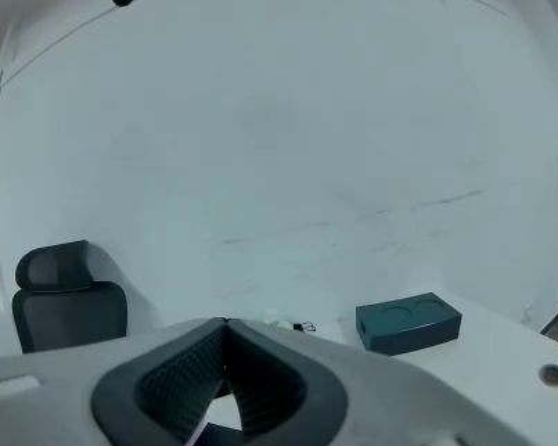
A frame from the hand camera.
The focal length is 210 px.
So how far away from us is the spot at pixel (226, 173) in this picture? [inches] Digits only.
=> 22.8
Please estimate how far the spot at pixel (237, 81) lies from the spot at pixel (409, 327). [inches] Digits only.
=> 31.8
How far off is the spot at pixel (338, 173) from whoever took this picture? [inches] Digits only.
=> 24.2
